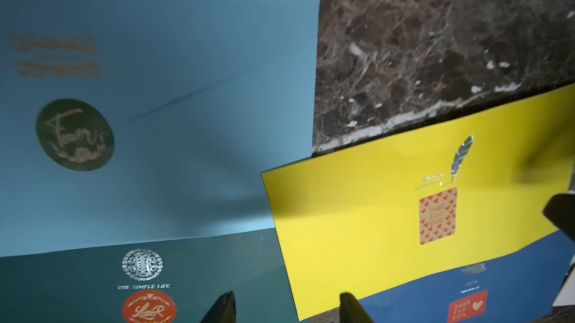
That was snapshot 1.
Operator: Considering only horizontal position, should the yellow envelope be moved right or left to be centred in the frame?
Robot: left
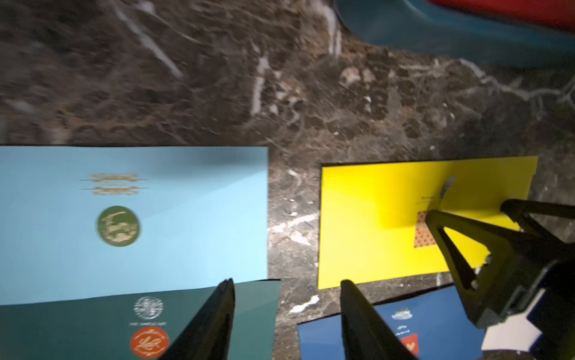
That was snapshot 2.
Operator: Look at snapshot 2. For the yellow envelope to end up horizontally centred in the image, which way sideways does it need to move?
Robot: left
